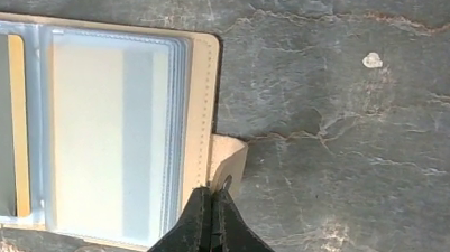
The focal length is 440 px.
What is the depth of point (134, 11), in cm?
18.4
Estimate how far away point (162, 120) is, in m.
0.189
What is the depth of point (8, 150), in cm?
20.1
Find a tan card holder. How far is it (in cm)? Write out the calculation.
Position in the image: (67, 127)
Endpoints: (37, 228), (59, 19)
Size in pixels = sqrt((59 - 37)^2 + (228 - 19)^2) = 210 px
Real size ≈ 10.2 cm
Depth = focal length * real size / size in pixels = 440 * 10.2 / 210 = 21.4 cm
